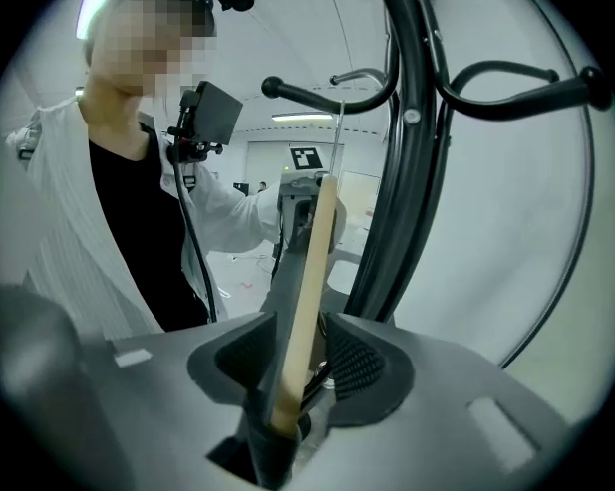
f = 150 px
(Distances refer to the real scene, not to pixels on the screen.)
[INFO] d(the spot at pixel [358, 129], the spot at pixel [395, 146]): 15.1 ft
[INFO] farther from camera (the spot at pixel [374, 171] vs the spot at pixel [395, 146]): The spot at pixel [374, 171]
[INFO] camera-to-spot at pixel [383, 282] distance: 0.4 ft
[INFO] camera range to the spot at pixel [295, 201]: 0.8 ft
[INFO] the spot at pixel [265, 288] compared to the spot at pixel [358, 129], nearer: The spot at pixel [265, 288]
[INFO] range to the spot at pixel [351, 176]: 11.5 ft
